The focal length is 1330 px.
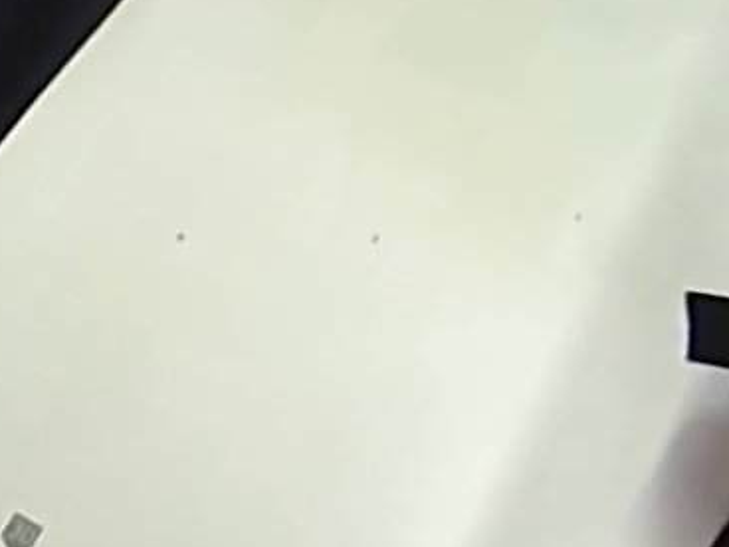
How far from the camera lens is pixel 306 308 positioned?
0.486m

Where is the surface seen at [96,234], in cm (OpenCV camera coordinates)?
(-10.0, -1.5, 49.5)

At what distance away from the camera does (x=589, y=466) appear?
45.4cm

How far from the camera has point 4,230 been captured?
489 millimetres

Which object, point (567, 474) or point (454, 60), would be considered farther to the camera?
point (454, 60)

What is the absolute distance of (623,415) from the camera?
46.0 centimetres

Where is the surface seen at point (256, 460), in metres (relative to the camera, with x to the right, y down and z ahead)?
(-0.038, 0.066, 0.470)

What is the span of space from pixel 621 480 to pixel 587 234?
9.5 cm

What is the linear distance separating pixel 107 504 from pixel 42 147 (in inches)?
5.34

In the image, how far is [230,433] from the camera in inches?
18.68

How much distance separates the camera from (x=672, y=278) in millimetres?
489

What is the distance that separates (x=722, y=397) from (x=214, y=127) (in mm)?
213

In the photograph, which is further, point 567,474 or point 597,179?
point 597,179

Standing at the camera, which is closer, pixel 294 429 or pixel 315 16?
pixel 294 429

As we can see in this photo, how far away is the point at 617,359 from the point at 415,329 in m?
0.072

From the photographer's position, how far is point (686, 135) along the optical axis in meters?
0.522

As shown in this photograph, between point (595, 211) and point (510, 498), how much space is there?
0.117m

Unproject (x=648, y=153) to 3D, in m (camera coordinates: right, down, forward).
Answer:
(0.110, -0.047, 0.515)

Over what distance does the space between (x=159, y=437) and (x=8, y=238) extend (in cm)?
9.3

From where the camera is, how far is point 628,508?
450mm

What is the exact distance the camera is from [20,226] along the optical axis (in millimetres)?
491
